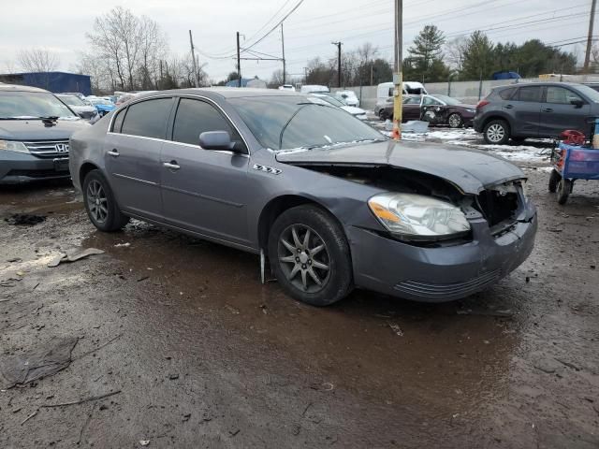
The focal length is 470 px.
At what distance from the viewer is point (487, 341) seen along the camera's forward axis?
3012mm

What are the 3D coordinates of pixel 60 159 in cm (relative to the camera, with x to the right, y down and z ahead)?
(-389, -106, 773)

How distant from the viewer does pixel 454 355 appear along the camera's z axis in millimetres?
2857

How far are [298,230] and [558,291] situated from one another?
2130 millimetres

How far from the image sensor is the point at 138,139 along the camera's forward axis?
4.75 m

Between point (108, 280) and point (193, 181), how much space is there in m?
1.15

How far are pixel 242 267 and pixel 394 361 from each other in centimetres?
197

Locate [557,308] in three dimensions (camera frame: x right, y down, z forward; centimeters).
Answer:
(188, 61, 347)

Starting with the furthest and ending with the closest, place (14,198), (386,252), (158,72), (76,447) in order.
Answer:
(158,72) > (14,198) > (386,252) > (76,447)

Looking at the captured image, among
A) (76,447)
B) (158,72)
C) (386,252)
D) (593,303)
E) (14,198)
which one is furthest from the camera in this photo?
(158,72)

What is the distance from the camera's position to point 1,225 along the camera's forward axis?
19.7 feet

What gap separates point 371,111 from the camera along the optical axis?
37531 millimetres

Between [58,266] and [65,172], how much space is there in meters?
3.89

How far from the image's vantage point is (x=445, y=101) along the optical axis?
2077 centimetres

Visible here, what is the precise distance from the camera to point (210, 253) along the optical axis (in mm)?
4805

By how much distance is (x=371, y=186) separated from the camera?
3152mm

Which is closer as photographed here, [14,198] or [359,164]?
[359,164]

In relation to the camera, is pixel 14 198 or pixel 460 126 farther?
pixel 460 126

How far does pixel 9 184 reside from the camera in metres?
8.36

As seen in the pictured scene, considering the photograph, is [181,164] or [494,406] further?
[181,164]

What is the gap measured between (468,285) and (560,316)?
0.89 m

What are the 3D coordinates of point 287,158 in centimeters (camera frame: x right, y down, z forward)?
(-9, -50, 359)

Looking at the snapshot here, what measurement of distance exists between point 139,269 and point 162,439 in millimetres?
2399
